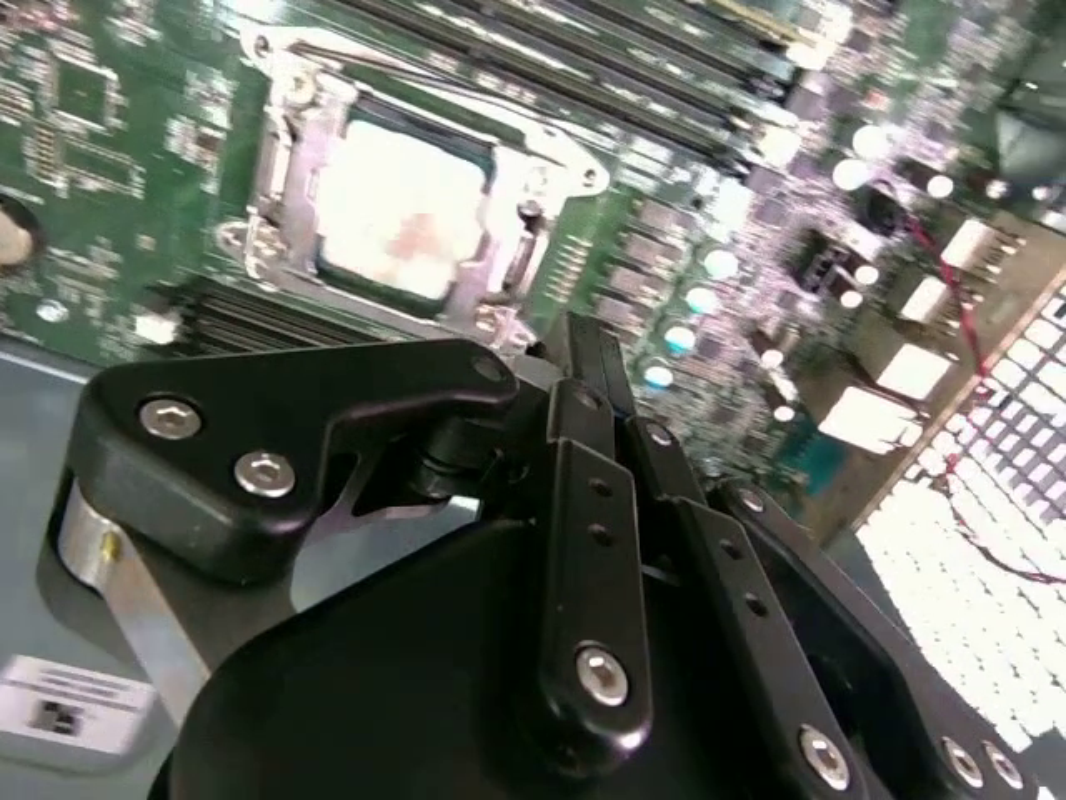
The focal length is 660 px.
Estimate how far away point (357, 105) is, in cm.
17.6
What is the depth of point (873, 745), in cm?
8.7
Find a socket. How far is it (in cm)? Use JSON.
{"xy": [270, 165], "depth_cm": 18.6}
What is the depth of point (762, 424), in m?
0.233
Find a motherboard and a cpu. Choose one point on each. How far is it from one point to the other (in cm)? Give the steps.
Motherboard: at (100, 99), depth ≈ 18.3 cm
Cpu: at (400, 217), depth ≈ 19.0 cm
Difference in the image plane ≈ 8.9 cm
Depth difference = 19.0 - 18.3 = 0.7 cm
Straight-line distance = √(difference in the image plane² + depth difference²) = √(8.9² + 0.7²) = 8.9 cm
